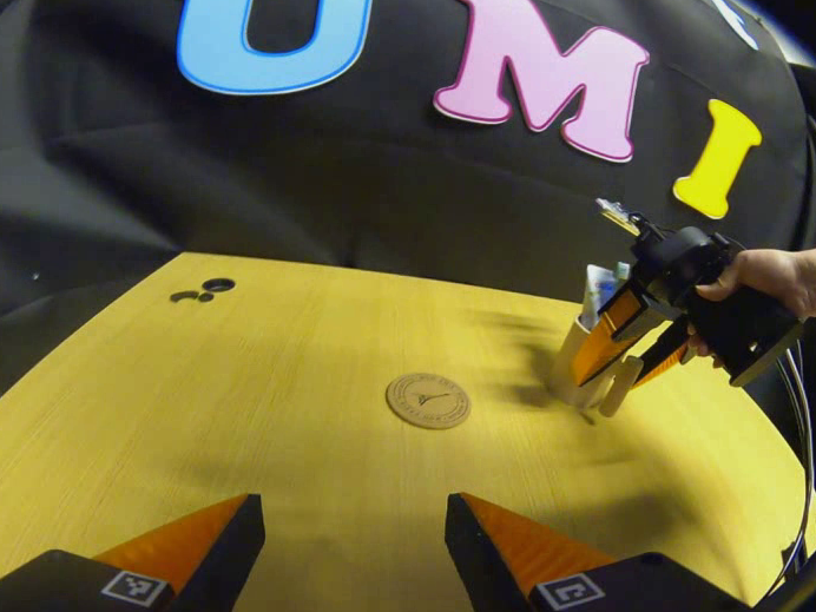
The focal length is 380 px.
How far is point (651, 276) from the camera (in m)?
0.242
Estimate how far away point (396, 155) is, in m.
0.519
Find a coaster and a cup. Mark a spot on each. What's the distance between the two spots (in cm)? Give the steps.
Coaster: at (428, 400), depth ≈ 36.7 cm
Cup: at (561, 368), depth ≈ 39.6 cm
Offset in the image plane ≈ 17.0 cm
Depth offset = 39.6 - 36.7 = 2.9 cm
Total distance = √(offset in the image plane² + depth offset²) = √(17.0² + 2.9²) = 17.2 cm
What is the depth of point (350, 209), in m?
0.589
